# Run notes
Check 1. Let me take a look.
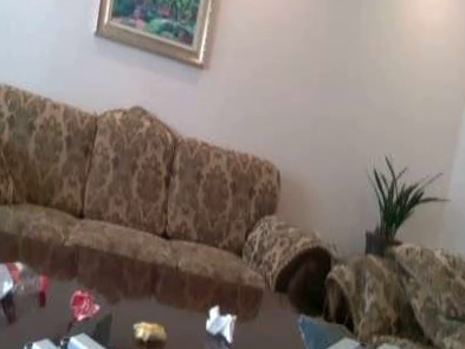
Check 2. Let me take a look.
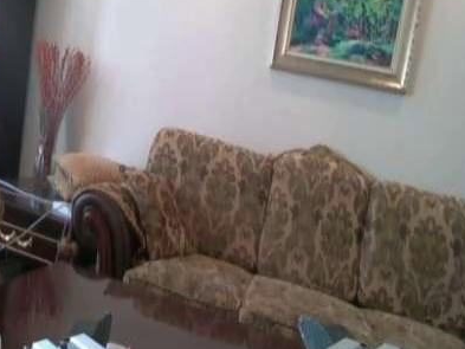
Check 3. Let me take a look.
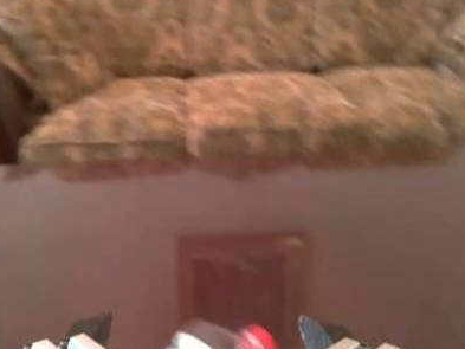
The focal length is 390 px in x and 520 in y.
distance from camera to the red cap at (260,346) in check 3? 0.36 metres
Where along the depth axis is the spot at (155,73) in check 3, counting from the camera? 1.65 metres
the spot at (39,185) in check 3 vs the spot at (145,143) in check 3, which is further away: the spot at (145,143) in check 3
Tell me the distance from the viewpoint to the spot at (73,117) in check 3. 1.18 metres
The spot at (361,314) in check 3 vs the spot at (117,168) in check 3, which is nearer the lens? the spot at (361,314) in check 3
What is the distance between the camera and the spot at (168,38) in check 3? 1.64 metres
